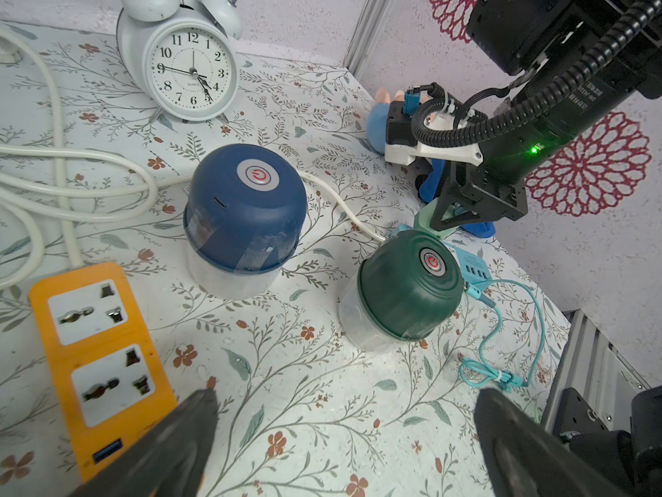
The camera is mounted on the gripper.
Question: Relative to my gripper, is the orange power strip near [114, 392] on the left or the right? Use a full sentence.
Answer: To grasp the orange power strip, the jaws have to slide left.

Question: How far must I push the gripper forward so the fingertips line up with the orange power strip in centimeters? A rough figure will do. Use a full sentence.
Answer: In the pointing direction, the distance still to close between the jaws and the orange power strip is 5 centimeters.

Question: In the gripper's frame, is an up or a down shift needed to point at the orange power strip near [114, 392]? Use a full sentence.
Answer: For pointing at the orange power strip near [114, 392], the required vertical shift in the gripper frame is down.

